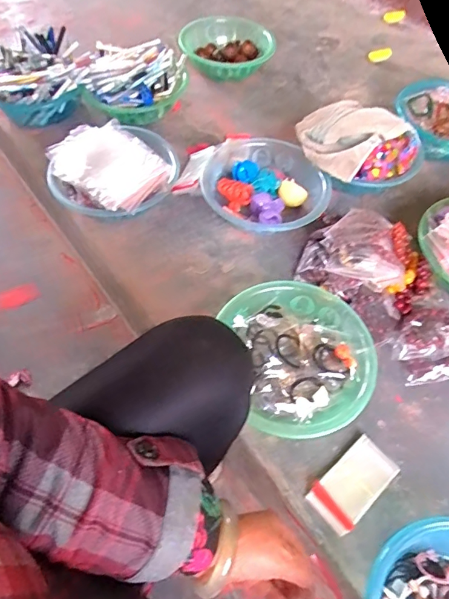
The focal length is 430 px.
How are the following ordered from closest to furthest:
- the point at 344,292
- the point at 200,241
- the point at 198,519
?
the point at 198,519 → the point at 344,292 → the point at 200,241

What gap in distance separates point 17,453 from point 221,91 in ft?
3.132

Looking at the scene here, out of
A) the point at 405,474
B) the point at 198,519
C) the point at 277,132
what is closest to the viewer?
the point at 198,519

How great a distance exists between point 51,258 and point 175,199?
358mm

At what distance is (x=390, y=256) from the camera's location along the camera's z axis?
0.683m

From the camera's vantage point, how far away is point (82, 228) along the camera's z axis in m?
0.787

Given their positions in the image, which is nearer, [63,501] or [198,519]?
[63,501]

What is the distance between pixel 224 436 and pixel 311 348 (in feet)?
0.795

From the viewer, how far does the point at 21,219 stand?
1.083 meters

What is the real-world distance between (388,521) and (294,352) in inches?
9.96

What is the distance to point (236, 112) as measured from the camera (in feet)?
3.367

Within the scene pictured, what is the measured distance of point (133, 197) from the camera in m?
0.750

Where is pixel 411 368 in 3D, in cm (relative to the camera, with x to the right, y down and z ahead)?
(29.2, 10.8, 67.7)

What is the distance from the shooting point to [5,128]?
1.018 m

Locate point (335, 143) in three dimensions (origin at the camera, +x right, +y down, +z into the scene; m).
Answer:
(0.208, -0.293, 0.808)

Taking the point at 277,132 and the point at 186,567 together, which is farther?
the point at 277,132

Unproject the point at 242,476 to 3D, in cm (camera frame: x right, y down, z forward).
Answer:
(3.2, 31.5, 77.0)

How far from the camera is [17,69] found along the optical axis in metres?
0.897

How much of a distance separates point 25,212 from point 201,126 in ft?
1.625

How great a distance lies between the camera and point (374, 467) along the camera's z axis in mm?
595

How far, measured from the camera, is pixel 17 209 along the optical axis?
1.093 meters

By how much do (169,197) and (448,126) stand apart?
1.925ft

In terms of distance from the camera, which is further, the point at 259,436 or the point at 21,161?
the point at 21,161
